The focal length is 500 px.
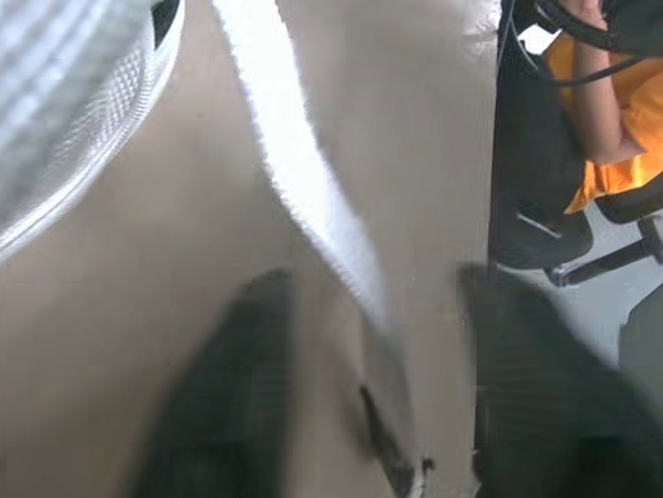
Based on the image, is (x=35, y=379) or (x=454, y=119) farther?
(x=454, y=119)

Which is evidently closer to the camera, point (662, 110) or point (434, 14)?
point (434, 14)

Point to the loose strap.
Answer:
[309, 174]

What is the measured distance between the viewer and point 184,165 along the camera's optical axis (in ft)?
0.38

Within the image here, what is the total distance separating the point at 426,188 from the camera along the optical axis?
0.16 metres

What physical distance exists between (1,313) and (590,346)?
94mm

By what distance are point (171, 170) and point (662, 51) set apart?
220 millimetres

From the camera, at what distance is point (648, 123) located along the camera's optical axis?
2.853 feet

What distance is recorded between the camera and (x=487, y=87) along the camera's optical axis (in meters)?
0.23

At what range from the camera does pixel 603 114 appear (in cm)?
86.3

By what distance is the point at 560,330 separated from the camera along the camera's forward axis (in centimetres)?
7.1

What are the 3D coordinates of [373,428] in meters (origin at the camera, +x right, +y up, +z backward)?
(0.009, -0.037, -0.102)

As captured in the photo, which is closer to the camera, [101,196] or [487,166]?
[101,196]

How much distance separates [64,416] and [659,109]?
1.03 m

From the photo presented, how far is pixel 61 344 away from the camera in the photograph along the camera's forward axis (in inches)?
3.38

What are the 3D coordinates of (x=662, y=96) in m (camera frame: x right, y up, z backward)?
(0.570, 0.263, -0.854)

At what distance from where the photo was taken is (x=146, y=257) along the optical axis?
10.2 cm
